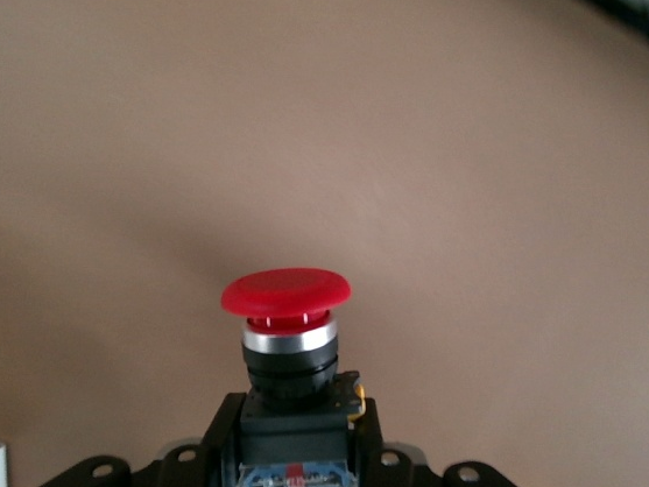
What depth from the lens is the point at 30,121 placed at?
0.396 m

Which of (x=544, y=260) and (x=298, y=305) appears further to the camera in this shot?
(x=544, y=260)

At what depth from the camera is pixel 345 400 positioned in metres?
0.141

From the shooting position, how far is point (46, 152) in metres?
0.398

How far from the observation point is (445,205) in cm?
40.6

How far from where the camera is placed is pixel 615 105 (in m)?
0.402

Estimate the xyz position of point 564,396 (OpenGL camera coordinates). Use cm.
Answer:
(22.8, -14.6, -41.7)

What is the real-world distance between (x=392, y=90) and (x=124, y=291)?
0.299 metres

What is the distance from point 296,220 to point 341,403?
0.904 ft

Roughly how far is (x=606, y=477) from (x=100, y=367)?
19.39 inches

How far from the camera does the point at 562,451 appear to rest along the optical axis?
16.55 inches

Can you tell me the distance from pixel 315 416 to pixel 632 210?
15.88 inches

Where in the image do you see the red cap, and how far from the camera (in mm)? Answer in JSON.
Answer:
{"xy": [286, 294], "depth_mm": 136}

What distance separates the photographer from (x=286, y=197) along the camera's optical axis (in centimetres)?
40.4

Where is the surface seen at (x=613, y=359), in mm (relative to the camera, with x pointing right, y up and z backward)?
(274, -110, -415)

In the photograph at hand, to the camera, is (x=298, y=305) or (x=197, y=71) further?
(x=197, y=71)

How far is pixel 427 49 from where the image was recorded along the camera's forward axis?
15.66 inches
